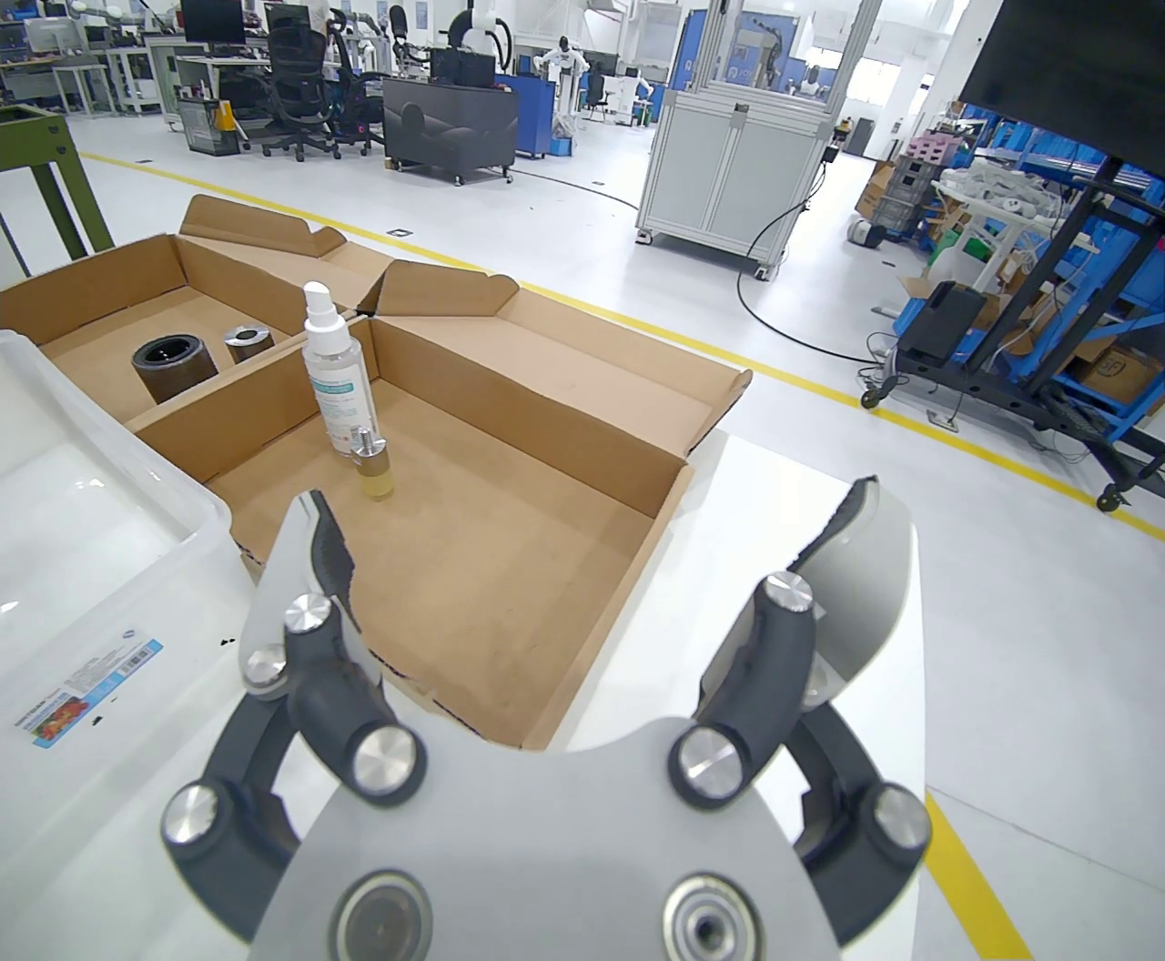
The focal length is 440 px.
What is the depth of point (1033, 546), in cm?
128.6
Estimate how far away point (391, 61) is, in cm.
363.0
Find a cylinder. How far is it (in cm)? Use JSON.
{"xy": [176, 361], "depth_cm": 32.5}
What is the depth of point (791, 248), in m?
3.360
